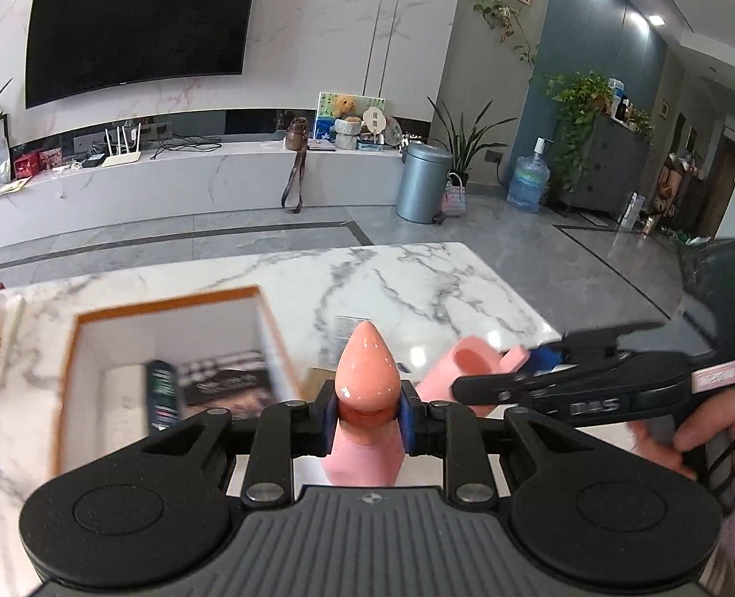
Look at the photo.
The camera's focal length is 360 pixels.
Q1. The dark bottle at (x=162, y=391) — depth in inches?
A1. 12.7

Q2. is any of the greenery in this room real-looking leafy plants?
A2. yes, there are leafy green plants toward the right side of the room.

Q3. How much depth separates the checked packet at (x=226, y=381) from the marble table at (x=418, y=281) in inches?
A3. 11.0

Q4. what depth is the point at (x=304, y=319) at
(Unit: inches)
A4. 20.1

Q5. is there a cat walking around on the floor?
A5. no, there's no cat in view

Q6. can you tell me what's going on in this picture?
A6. a black gripper is holding a shiny pinkish-orange teardrop-shaped object over a marble-patterned table, with an open box, a second gripper and a living room behind.

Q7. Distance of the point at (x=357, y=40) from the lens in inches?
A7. 60.6

